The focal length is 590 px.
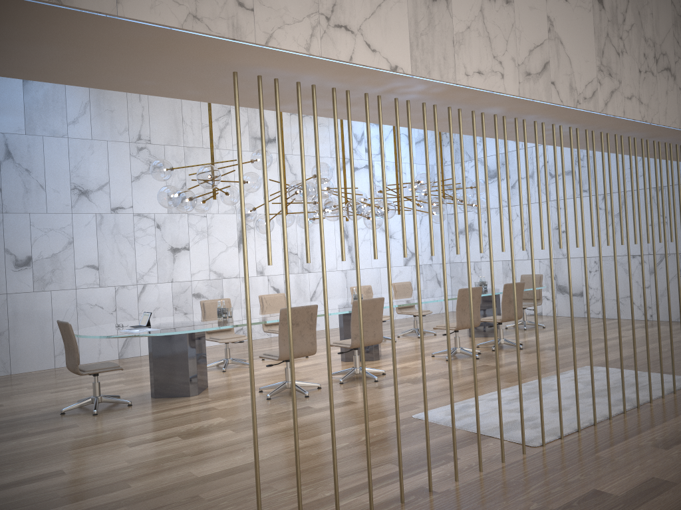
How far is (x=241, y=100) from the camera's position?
144 inches

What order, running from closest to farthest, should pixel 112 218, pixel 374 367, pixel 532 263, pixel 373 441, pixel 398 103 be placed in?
pixel 398 103, pixel 532 263, pixel 373 441, pixel 374 367, pixel 112 218

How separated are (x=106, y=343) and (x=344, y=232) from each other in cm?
552

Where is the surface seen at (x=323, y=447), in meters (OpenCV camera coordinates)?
(-0.13, 1.53, 4.67)

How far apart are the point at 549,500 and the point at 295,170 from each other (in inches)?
384

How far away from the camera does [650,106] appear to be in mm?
5061

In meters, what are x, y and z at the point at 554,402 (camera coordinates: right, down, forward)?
(2.02, 1.39, 5.56)

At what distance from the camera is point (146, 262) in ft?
34.2

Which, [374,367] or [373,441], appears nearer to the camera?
[373,441]

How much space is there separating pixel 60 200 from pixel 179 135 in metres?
2.44

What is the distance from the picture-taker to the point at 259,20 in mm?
2749

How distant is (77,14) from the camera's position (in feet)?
7.62

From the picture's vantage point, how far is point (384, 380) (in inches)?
278

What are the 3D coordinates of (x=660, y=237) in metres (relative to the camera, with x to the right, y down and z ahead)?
(3.07, -0.17, 5.65)

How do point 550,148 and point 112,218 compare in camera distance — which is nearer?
point 112,218

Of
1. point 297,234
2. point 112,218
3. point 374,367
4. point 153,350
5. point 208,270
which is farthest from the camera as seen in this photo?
point 297,234

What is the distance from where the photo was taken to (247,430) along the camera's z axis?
527 centimetres

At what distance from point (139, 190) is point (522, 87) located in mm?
8009

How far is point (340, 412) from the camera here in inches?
226

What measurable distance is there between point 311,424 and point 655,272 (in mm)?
3519

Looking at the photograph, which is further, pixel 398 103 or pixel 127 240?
pixel 127 240

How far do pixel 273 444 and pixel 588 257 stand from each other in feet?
30.7

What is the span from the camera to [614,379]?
20.9 feet
